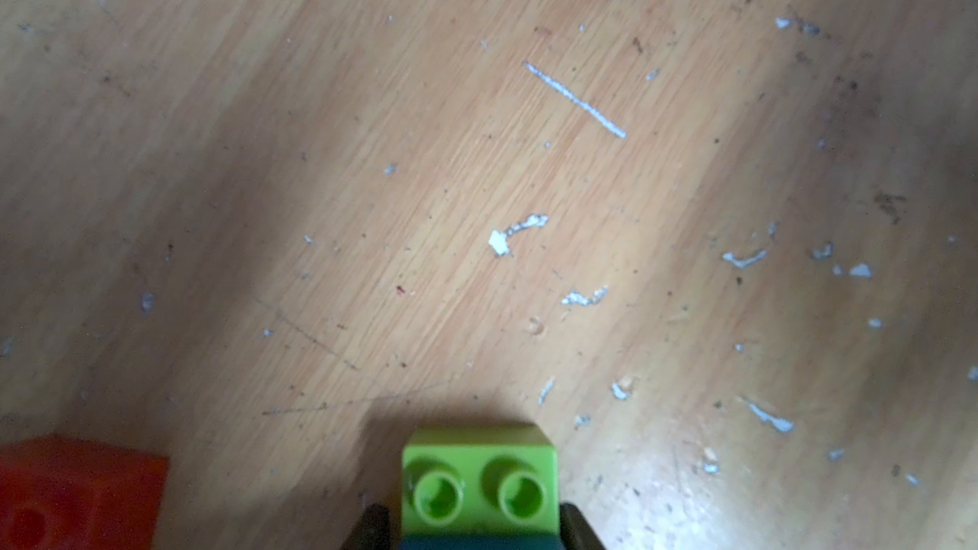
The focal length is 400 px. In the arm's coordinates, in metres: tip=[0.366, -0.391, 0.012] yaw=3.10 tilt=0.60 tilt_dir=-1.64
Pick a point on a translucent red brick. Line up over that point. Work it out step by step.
Translucent red brick: pixel (34, 547)
Where the gripper would land: (463, 522)
Offset right in the picture ≈ -0.083 m
Offset up in the picture ≈ 0.004 m
Picture right, in the arm's axes = (cos(yaw), sin(yaw)) = (cos(3.10), sin(3.10)) = (-0.999, 0.042)
Picture up, in the arm's axes = (-sin(yaw), cos(yaw)) = (-0.042, -0.999)
Move = offset right · picture right + offset up · picture up = -0.083 · (-0.999, 0.042) + 0.004 · (-0.042, -0.999) = (0.083, -0.007) m
New position = tip + move = (0.366, -0.391) + (0.083, -0.007) = (0.449, -0.398) m
Distance to move = √(0.083² + (-0.007)²) = 0.083 m
Lined up before moving (within 0.02 m)? 0.083 ≥ 0.02, so no
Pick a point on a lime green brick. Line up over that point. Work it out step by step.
Lime green brick: pixel (479, 486)
Where the gripper would land: (463, 522)
Offset right in the picture ≈ 0.002 m
Offset up in the picture ≈ 0.014 m
Picture right, in the arm's axes = (cos(yaw), sin(yaw)) = (cos(3.10), sin(3.10)) = (-0.999, 0.042)
Picture up, in the arm's axes = (-sin(yaw), cos(yaw)) = (-0.042, -0.999)
Move = offset right · picture right + offset up · picture up = 0.002 · (-0.999, 0.042) + 0.014 · (-0.042, -0.999) = (-0.003, -0.014) m
New position = tip + move = (0.366, -0.391) + (-0.003, -0.014) = (0.363, -0.405) m
Distance to move = √((-0.003)² + (-0.014)²) = 0.014 m
Lined up before moving (within 0.02 m)? 0.014 < 0.02, so yes
